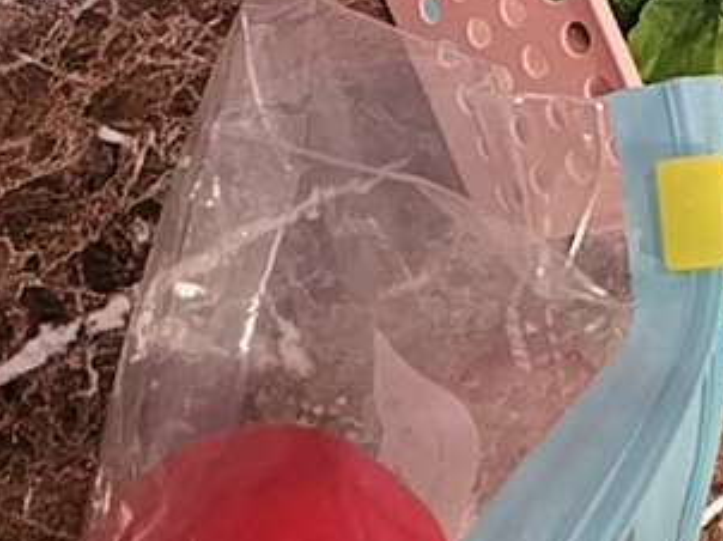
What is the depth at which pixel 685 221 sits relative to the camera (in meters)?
0.097

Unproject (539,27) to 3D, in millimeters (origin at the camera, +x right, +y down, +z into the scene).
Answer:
(44, -62, 199)

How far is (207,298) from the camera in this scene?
21.0cm

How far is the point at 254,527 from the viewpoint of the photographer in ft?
0.425

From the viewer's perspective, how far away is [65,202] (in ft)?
0.643

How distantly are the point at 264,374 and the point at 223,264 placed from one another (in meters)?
0.031

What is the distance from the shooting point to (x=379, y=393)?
229 millimetres

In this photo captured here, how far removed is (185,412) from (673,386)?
0.137 meters

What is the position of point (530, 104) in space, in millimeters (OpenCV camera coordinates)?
(45, -46, 218)

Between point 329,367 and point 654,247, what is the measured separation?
134mm

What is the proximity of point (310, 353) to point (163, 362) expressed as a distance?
0.041 metres

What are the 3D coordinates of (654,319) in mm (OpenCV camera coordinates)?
(37, 6, 98)

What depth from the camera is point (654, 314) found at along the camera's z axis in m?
0.098

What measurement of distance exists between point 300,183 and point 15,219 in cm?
7.9

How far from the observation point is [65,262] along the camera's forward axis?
19.3 centimetres

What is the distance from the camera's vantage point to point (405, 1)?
0.786ft

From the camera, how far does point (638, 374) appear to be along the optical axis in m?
0.095

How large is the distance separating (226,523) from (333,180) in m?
0.124
